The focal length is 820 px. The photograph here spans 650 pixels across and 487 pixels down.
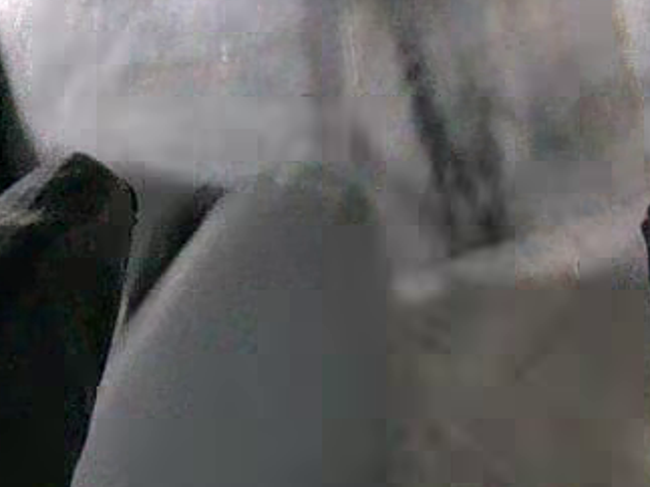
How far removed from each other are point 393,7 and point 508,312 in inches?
9.85

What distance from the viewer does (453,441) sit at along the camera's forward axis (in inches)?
26.19

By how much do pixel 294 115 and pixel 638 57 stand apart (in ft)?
0.847

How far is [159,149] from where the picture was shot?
61.5 cm

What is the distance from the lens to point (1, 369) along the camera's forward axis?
0.219ft

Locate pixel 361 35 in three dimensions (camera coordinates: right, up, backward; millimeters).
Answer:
(27, 154, -592)

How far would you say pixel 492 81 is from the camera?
597 mm

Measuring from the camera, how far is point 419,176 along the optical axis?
0.614 m

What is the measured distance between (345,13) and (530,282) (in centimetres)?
25.0

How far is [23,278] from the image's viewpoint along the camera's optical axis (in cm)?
7.2

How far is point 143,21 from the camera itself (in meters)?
0.596

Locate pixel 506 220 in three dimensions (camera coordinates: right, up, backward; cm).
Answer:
(13.8, 1.8, -62.0)

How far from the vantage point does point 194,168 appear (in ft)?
2.026

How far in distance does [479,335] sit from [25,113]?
0.389m

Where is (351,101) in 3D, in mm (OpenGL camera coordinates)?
(20, 107, -603)

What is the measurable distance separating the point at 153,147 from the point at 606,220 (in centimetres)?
34.9

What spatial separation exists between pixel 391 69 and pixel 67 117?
0.814ft

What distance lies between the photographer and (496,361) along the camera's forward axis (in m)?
0.646
